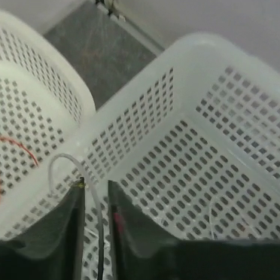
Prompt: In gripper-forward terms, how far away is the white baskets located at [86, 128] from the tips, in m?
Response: 0.104 m

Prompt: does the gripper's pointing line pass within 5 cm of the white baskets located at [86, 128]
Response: Nope

